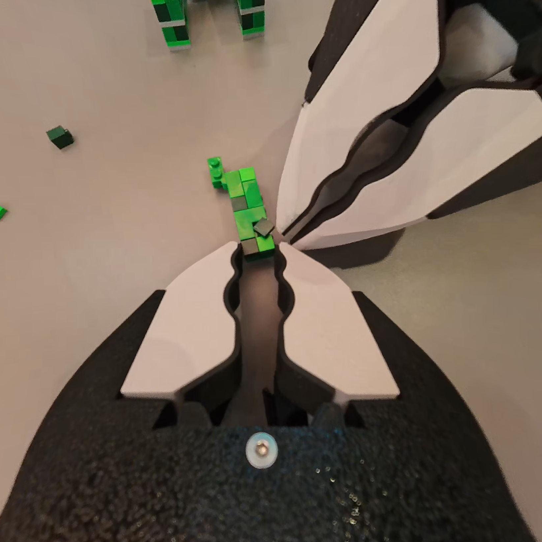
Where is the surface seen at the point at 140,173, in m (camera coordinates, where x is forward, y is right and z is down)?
(0.159, -0.081, -0.060)

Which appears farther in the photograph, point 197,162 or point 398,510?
point 197,162

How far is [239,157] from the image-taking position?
6.40 inches

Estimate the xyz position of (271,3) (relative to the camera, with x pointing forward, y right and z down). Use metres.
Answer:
(0.196, 0.000, -0.201)

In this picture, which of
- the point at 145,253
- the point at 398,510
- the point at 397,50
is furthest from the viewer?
the point at 145,253

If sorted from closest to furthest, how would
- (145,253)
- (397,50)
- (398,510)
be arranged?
1. (398,510)
2. (397,50)
3. (145,253)

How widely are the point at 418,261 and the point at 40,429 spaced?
0.534 feet

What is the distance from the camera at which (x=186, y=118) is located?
169 mm

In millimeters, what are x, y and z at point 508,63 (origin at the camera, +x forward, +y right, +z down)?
(90, 77, -68)

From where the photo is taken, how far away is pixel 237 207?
0.447ft

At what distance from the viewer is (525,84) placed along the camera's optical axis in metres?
0.081

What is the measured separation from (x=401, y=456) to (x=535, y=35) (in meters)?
0.116

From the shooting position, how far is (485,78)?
0.095 metres

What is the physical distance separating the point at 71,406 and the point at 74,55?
24.3 cm

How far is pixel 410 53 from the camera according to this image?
8.3 cm

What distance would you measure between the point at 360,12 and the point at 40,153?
0.191 metres

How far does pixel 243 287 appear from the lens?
143mm

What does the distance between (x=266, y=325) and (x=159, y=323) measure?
0.067m

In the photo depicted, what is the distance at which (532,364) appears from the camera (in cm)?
13.6

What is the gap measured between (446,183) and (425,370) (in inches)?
2.54

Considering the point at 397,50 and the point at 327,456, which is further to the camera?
the point at 397,50

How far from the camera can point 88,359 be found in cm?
6.9
